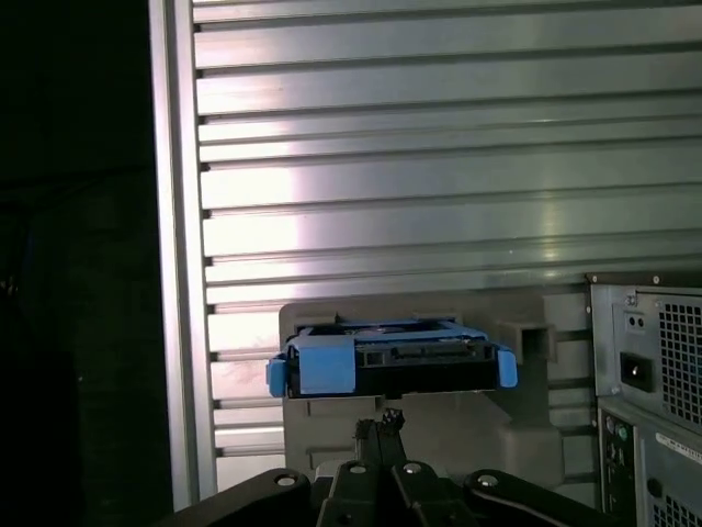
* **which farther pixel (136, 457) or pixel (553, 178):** Pixel (136, 457).
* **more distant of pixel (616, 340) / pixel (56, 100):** Pixel (56, 100).
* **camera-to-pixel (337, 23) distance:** 36 cm.
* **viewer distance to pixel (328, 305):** 36 cm.
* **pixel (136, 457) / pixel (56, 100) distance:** 100 cm.
